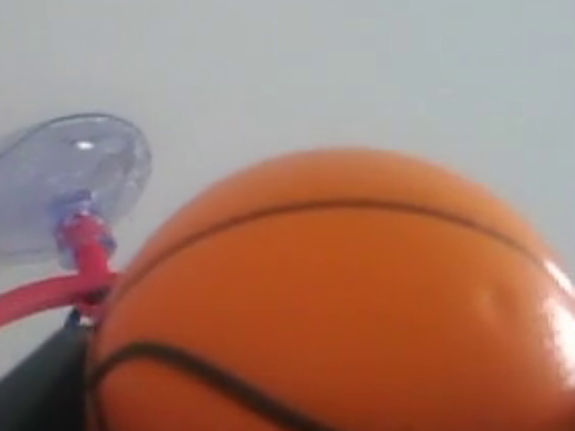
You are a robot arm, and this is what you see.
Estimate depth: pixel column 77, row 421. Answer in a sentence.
The depth is 11 cm.
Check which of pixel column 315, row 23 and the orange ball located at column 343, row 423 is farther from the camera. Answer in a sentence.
Pixel column 315, row 23 is more distant.
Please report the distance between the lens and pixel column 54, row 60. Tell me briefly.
Somewhere near 18 cm.
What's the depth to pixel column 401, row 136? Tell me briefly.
About 25 cm.
